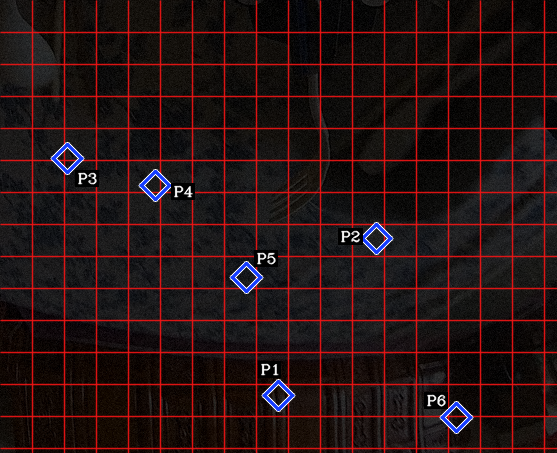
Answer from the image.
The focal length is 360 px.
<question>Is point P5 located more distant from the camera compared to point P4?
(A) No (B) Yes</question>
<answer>(B) Yes</answer>
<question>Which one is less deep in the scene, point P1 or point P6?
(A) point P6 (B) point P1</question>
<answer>(B) point P1</answer>
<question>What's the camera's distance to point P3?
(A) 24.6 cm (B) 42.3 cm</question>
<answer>(A) 24.6 cm</answer>
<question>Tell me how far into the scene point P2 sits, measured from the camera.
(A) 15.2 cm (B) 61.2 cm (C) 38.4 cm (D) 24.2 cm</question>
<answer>(C) 38.4 cm</answer>
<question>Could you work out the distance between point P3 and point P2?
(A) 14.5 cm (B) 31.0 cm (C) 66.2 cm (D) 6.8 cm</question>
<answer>(B) 31.0 cm</answer>
